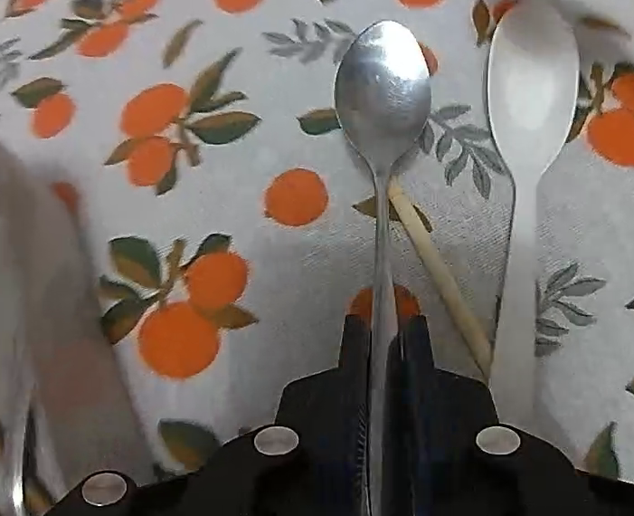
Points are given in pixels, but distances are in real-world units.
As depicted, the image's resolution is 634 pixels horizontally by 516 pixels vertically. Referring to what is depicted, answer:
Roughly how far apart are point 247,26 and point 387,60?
79 millimetres

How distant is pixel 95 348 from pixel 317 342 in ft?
0.225

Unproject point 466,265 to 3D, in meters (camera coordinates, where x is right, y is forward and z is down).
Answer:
(0.046, 0.167, 0.003)

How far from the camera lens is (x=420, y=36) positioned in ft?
0.657

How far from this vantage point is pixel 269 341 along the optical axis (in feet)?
0.551

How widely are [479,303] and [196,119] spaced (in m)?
0.120

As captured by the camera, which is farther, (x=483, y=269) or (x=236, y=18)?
(x=236, y=18)

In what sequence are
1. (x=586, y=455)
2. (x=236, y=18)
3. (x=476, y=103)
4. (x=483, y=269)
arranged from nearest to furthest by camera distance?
(x=586, y=455)
(x=483, y=269)
(x=476, y=103)
(x=236, y=18)

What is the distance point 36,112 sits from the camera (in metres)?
0.215

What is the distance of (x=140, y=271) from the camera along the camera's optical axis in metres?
0.182

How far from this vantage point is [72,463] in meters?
0.116

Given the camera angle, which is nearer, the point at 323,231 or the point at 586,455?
the point at 586,455

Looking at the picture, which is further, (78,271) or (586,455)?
(78,271)

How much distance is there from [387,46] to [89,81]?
0.430ft

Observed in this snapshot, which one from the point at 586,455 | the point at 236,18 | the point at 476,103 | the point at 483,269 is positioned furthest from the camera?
the point at 236,18

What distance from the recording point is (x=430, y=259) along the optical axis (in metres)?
0.169

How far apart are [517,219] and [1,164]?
15.9 centimetres

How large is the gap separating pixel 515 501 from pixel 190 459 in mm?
113

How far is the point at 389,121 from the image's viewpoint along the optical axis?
0.165 m

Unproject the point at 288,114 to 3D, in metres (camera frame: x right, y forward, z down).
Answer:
(-0.011, 0.195, -0.051)

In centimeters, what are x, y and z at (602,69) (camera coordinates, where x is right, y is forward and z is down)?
(10.9, 18.4, -7.1)

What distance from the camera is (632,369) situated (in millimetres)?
147

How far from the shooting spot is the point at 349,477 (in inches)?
3.18
